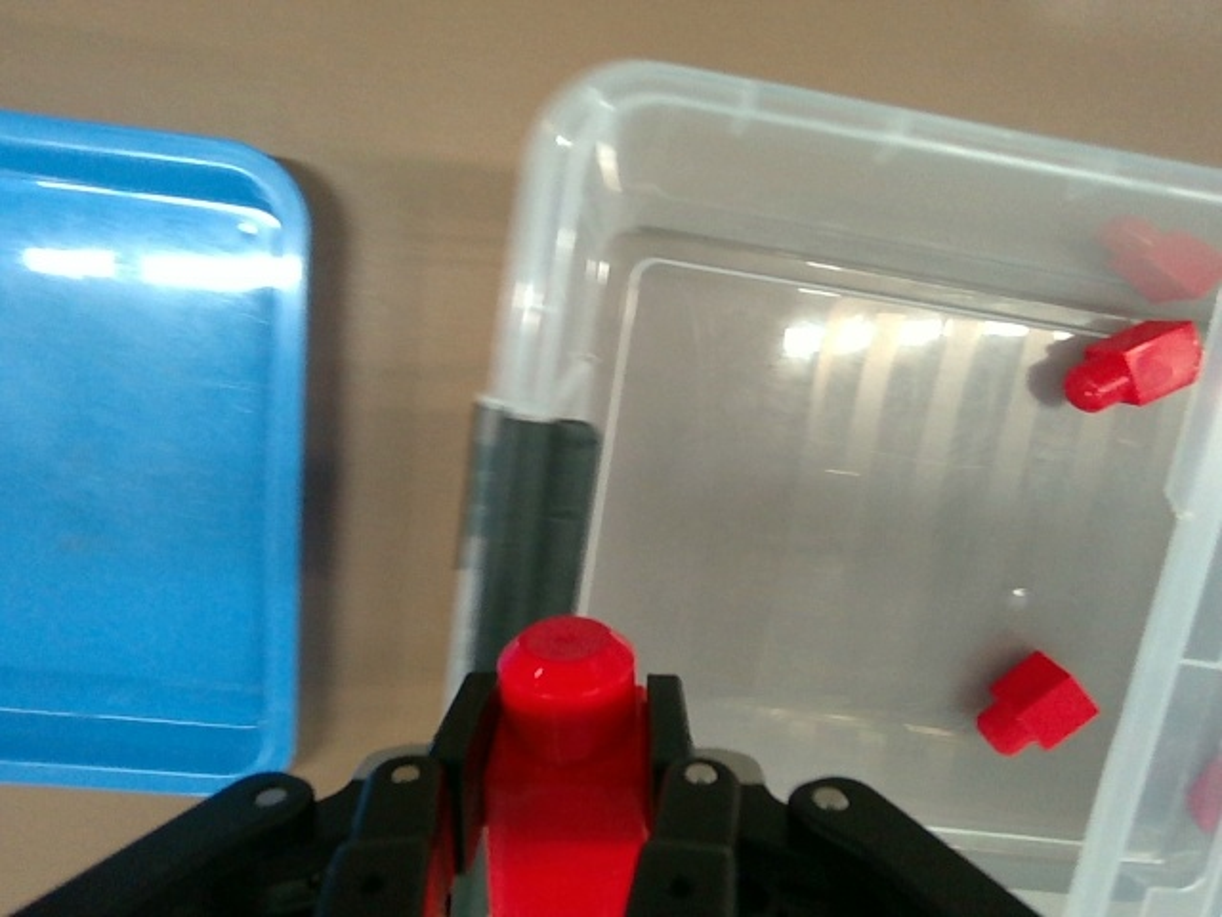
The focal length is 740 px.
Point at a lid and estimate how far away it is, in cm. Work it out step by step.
Position in the image: (155, 247)
Edges: (153, 132), (153, 789)
Size in the image = 789 - 132 = 657 px
Physical size ≈ 32.8 cm
Distance = focal length · physical size / size in the image = 740 · 32.8 / 657 = 36.9 cm
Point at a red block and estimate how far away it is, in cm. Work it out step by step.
Position in the image: (1041, 705)
Edges: (990, 742), (1072, 678)
Size in the image = √((1072 - 990)² + (742 - 678)²) = 104 px
Physical size ≈ 5.6 cm
Distance = focal length · physical size / size in the image = 740 · 5.6 / 104 = 39.8 cm
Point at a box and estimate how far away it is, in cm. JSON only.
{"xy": [783, 444], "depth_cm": 39.5}
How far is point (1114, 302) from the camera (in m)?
0.383
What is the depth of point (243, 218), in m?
0.358
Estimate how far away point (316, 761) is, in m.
0.421
